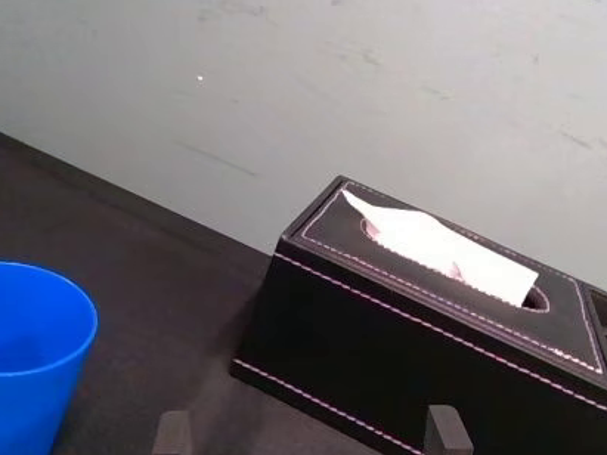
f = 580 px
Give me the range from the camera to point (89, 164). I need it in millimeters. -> 792
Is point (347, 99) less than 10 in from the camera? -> No.
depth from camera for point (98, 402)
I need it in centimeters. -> 28.2
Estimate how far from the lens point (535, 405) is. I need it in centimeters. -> 28.4
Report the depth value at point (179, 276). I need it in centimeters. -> 40.0
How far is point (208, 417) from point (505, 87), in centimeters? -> 47.4
